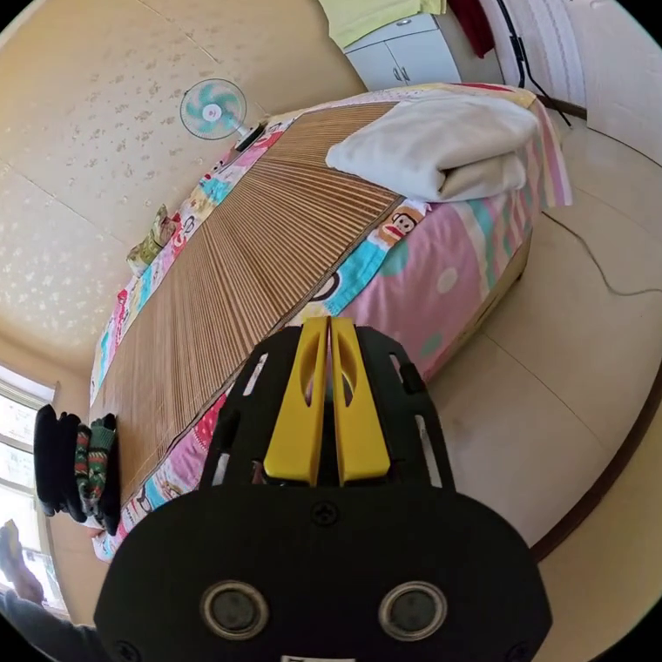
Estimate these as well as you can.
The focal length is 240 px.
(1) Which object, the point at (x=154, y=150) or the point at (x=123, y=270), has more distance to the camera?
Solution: the point at (x=123, y=270)
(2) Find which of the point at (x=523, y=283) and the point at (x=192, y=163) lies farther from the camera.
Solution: the point at (x=192, y=163)
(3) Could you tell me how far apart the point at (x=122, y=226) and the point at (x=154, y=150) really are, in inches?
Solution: 22.0 in
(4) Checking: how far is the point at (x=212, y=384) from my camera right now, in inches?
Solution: 16.7 in
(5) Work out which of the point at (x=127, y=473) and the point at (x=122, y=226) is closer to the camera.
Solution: the point at (x=127, y=473)
